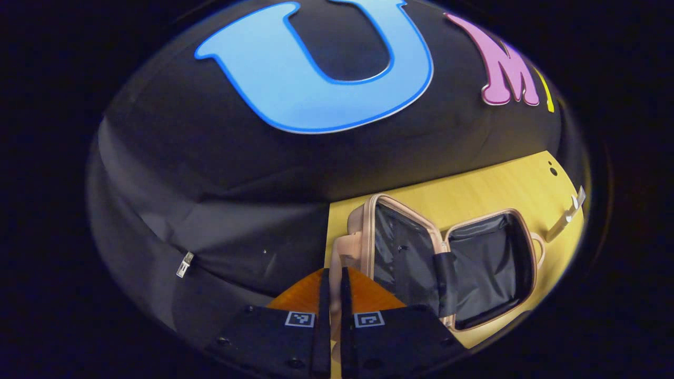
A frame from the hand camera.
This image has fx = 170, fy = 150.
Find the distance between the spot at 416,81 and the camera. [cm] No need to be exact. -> 18 cm
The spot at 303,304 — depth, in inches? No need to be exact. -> 3 in
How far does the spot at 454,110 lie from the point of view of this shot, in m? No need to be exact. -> 0.23 m
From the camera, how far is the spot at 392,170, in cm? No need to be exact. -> 42 cm
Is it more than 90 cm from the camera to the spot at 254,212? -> No
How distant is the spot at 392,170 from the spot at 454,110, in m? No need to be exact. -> 0.23 m
